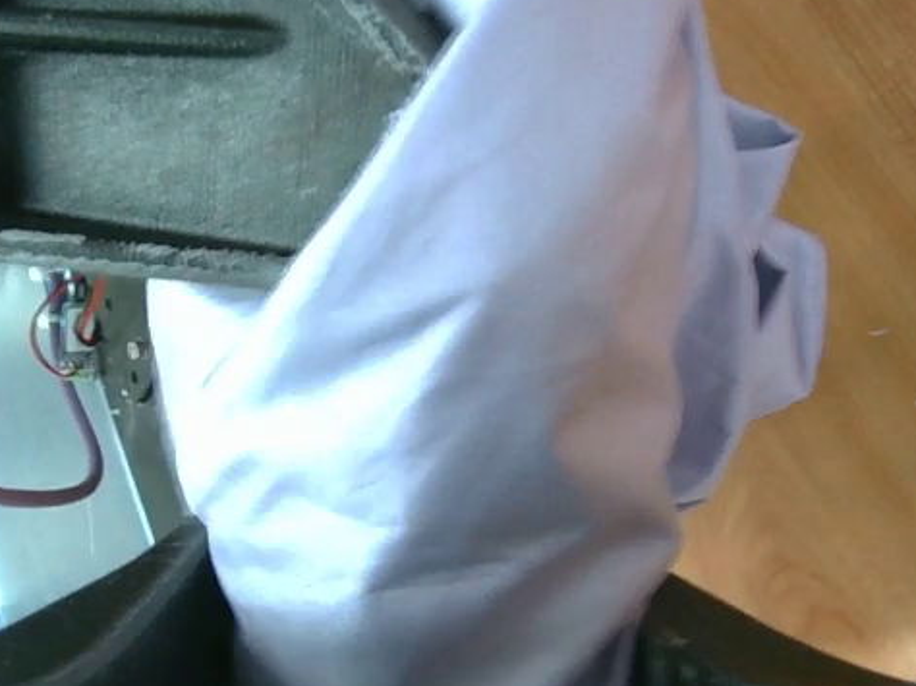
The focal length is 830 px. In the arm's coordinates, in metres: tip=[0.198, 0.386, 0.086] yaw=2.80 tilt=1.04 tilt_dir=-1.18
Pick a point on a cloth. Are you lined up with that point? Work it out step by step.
Cloth: pixel (455, 458)
Where the gripper would land if lowered vertically: (611, 451)
Offset right in the image ~ 0.061 m, ignoring height (the point only appears left of the landing spot because of the viewpoint)
Offset up in the image ~ 0.026 m
Image right, in the arm's axes = (cos(yaw), sin(yaw)) = (cos(2.80), sin(2.80)) = (-0.942, 0.335)
Image up, in the arm's axes = (-sin(yaw), cos(yaw)) = (-0.335, -0.942)
Move = offset right * image right + offset up * image up = 0.061 * (-0.942, 0.335) + 0.026 * (-0.335, -0.942) = (-0.066, -0.004) m
Target = tip + move = (0.198, 0.386) + (-0.066, -0.004) = (0.132, 0.382) m
Distance to move = sqrt((-0.066)**2 + (-0.004)**2) = 0.066 m
Lined up (within 0.02 m)? 0.066 >= 0.02, so no
